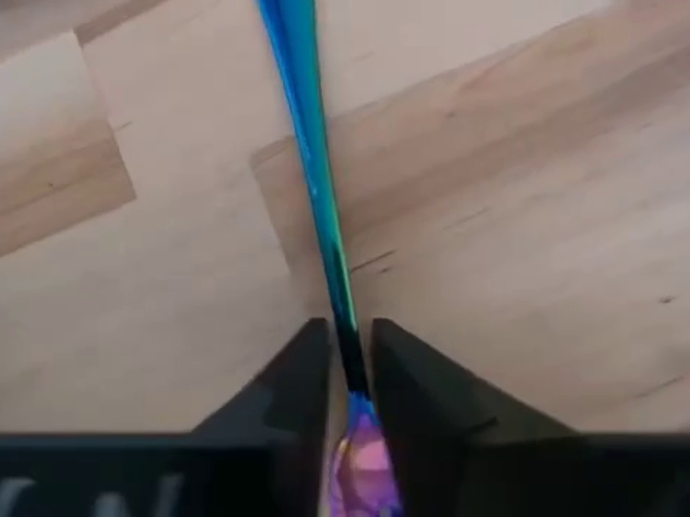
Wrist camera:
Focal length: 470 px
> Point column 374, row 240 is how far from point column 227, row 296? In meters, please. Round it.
Approximately 0.04 meters
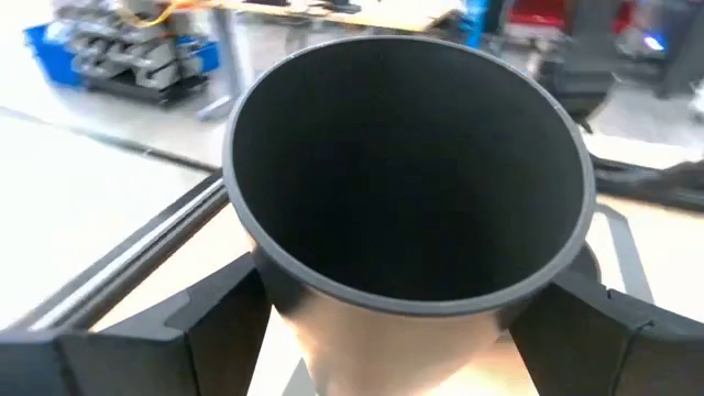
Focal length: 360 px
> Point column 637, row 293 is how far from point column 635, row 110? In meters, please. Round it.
Approximately 3.21 meters
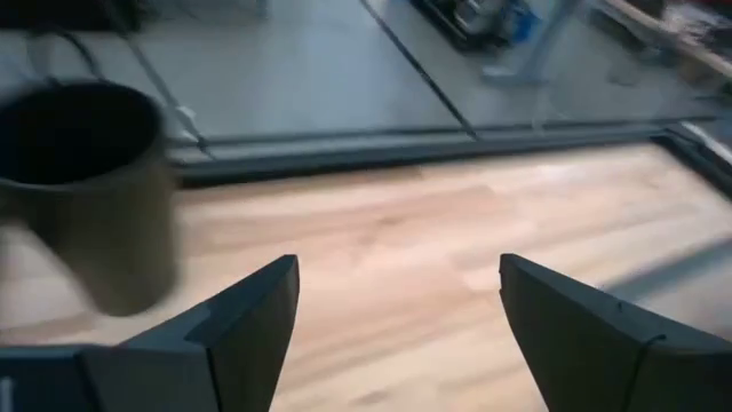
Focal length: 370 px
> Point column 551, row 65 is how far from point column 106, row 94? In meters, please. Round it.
Approximately 3.74 meters
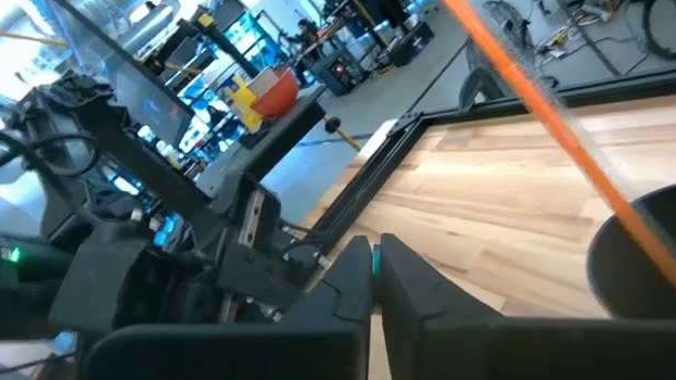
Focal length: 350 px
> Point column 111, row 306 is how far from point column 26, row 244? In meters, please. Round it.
Approximately 0.10 meters
